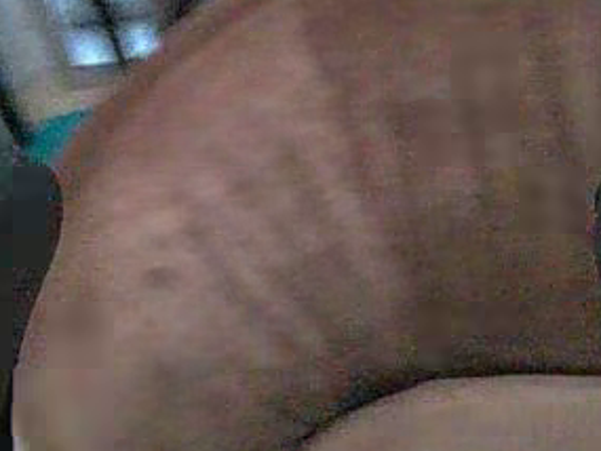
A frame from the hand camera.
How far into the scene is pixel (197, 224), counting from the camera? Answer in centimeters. 66.1cm
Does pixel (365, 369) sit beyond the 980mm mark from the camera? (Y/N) N
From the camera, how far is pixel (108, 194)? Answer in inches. 25.5in
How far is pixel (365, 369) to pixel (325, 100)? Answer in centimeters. 23.3cm
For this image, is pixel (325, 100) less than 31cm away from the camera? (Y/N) N
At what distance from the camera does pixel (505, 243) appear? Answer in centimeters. 68.0cm
